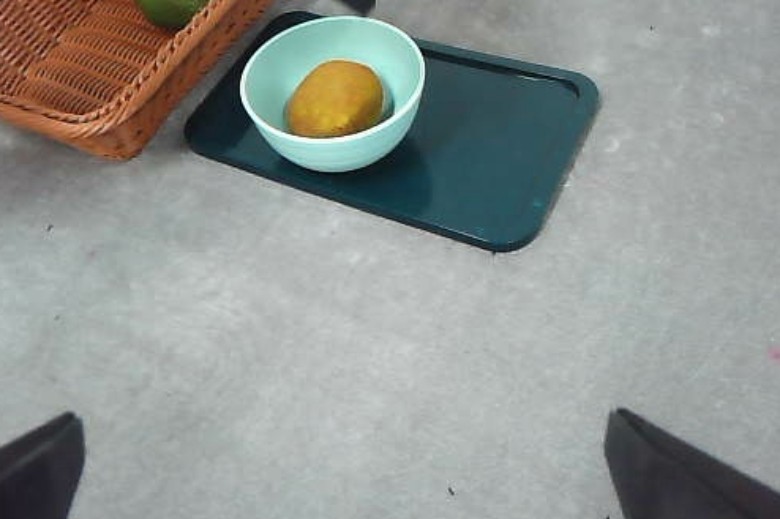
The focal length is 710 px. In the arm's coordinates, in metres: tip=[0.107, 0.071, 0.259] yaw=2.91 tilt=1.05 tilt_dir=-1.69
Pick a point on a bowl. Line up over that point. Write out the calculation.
Bowl: at (275, 70)
Spot straight below the gripper: below the image
Gap right in the image ≈ -0.083 m
Gap up in the image ≈ 0.355 m
Image right, in the arm's axes = (cos(yaw), sin(yaw)) = (cos(2.91), sin(2.91)) = (-0.973, 0.230)
Image up, in the arm's axes = (-sin(yaw), cos(yaw)) = (-0.230, -0.973)
Move = gap right × image right + gap up × image up = -0.083 × (-0.973, 0.230) + 0.355 × (-0.230, -0.973) = (-0.001, -0.365) m
Target = tip + move = (0.107, 0.071) + (-0.001, -0.365) = (0.106, -0.294) m
Distance to move = √((-0.001)² + (-0.365)²) = 0.365 m
Lined up before moving (within 0.02 m)? 0.365 ≥ 0.02, so no
